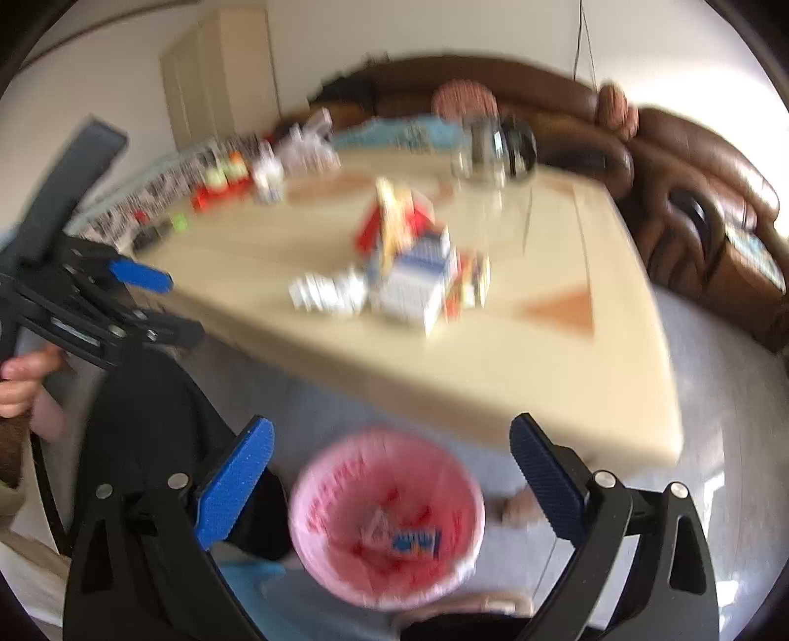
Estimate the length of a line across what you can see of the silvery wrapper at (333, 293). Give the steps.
True size: about 7.9 cm
Edges: (292, 301), (368, 288)
Size in pixels = sqrt((368 - 292)^2 + (301 - 288)^2) = 77 px
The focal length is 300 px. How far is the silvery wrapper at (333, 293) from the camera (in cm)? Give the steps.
Distance = focal length * true size / size in pixels = 300 * 7.9 / 77 = 30.8 cm
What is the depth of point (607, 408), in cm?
21.6
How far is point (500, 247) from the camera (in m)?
0.40
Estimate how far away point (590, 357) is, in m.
0.26
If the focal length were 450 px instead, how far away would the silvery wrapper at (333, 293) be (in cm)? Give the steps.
Distance = focal length * true size / size in pixels = 450 * 7.9 / 77 = 46.2 cm
